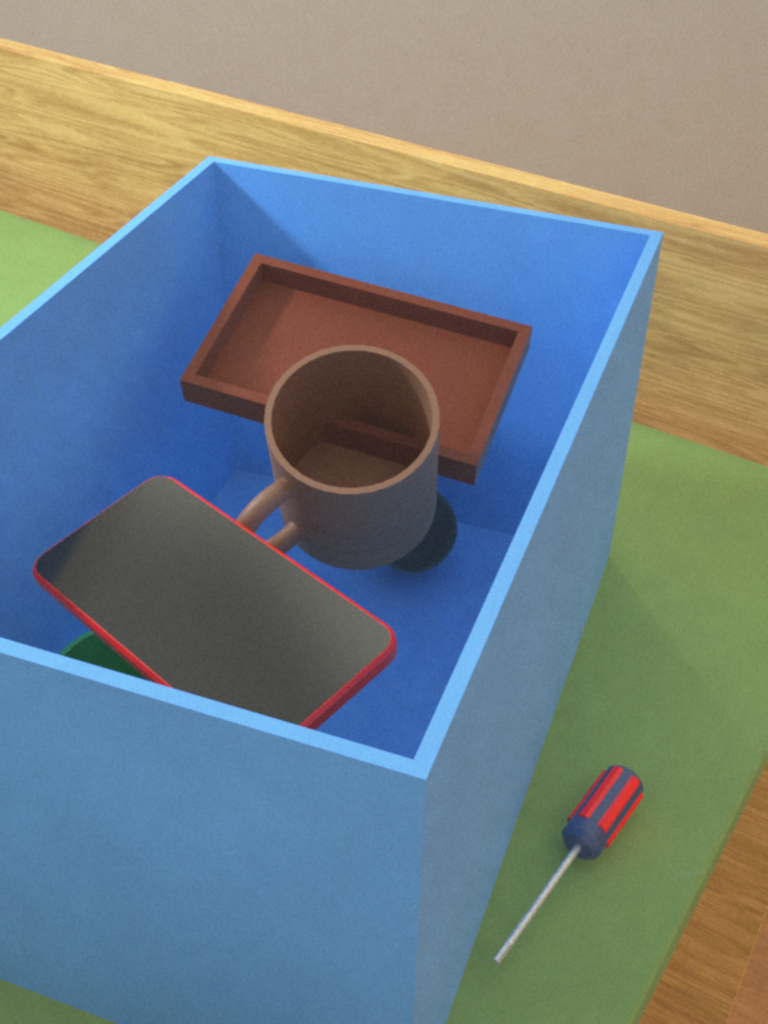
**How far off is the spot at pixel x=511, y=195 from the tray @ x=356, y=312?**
0.288 meters

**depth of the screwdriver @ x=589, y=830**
0.585 meters

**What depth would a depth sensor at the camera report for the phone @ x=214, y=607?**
0.496 meters

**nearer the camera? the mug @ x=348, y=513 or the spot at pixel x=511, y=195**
the mug @ x=348, y=513

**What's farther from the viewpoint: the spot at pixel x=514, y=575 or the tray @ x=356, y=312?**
the tray @ x=356, y=312

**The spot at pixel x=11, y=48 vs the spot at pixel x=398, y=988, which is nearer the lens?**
the spot at pixel x=398, y=988

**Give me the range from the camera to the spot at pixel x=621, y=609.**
0.736 meters

